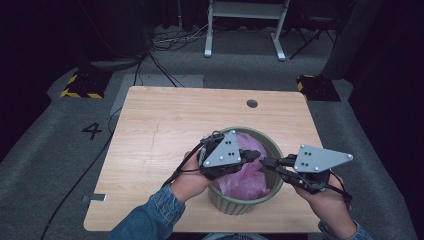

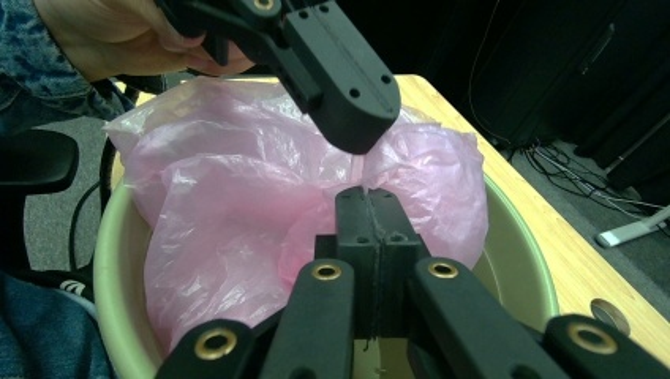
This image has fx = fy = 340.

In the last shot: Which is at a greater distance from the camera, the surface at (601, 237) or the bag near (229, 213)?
the surface at (601, 237)

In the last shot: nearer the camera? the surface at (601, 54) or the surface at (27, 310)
the surface at (27, 310)

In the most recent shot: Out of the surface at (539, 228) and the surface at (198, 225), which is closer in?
the surface at (198, 225)

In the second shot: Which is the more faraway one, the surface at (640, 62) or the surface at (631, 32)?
the surface at (640, 62)

